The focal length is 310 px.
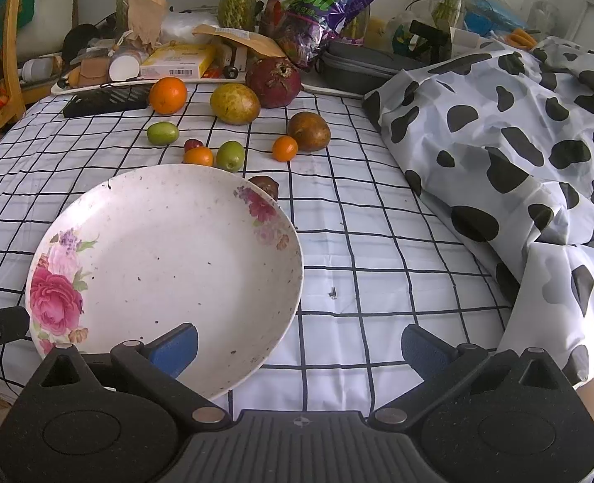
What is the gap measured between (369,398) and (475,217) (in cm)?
19.8

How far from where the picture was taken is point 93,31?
616mm

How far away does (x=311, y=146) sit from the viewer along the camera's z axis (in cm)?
32.7

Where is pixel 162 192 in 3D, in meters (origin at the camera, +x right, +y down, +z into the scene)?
(-0.117, -0.043, 0.251)

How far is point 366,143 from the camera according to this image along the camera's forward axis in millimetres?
380

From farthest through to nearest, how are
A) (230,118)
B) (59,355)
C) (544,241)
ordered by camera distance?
(230,118) → (544,241) → (59,355)

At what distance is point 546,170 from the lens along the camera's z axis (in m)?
0.297

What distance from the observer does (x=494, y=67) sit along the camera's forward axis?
34.2cm

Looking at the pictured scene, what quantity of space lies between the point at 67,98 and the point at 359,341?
1.861 ft

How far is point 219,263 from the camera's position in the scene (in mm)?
226

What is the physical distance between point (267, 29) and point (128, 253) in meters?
0.799

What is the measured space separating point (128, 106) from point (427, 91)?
415 millimetres

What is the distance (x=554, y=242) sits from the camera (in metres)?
0.227

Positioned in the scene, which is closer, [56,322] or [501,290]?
[56,322]

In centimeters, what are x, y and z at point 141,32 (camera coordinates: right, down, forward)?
(-26.7, -36.1, 39.5)

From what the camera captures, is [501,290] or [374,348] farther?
[501,290]

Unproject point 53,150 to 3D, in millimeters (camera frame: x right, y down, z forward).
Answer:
(-312, -119, 297)

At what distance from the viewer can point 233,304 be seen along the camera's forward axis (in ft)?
0.675

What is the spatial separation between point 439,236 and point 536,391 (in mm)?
258

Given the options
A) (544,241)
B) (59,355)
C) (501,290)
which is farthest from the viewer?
(501,290)

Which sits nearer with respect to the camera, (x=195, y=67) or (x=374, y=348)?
(x=374, y=348)

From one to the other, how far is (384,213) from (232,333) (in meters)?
0.188

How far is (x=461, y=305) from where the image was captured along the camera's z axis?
0.239 metres
